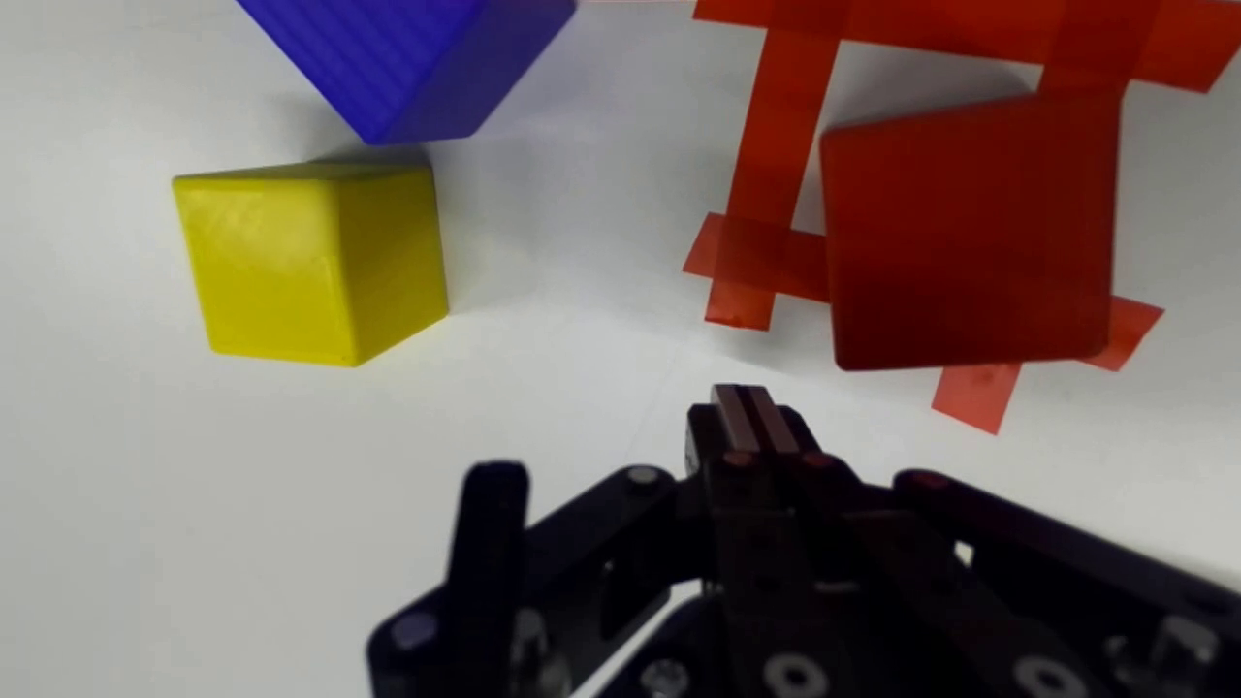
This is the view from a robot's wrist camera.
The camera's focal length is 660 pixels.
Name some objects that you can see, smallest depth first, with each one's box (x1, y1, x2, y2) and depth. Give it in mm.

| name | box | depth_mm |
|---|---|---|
| red cube | [821, 90, 1122, 370] | 123 |
| blue block | [239, 0, 576, 145] | 146 |
| red tape | [1039, 0, 1163, 92] | 150 |
| red tape | [706, 0, 849, 331] | 167 |
| yellow cube | [173, 163, 448, 366] | 168 |

